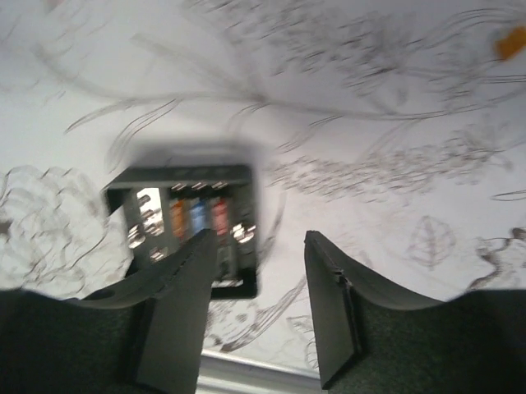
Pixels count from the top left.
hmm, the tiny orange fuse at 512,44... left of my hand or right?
Right
